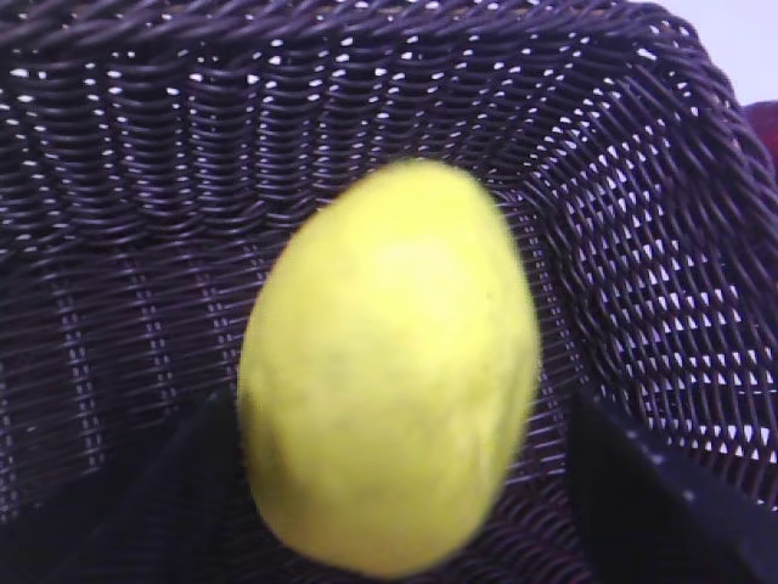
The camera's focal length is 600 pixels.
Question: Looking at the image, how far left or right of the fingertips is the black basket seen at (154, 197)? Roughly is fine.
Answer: Left by 3 inches

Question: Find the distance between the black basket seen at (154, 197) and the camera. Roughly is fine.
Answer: About 9 inches

